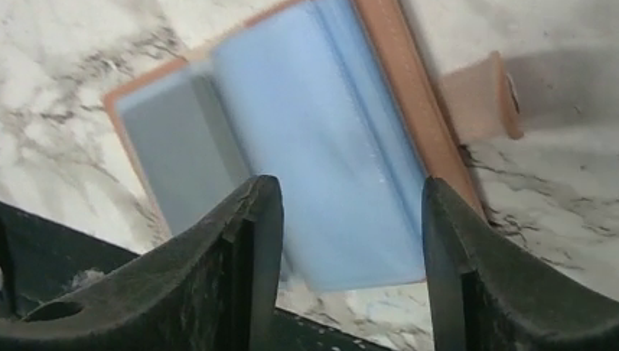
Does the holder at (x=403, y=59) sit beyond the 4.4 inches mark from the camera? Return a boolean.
True

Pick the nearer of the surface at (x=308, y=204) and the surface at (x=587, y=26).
The surface at (x=587, y=26).

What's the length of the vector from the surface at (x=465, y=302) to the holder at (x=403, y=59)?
Around 4.1 inches.

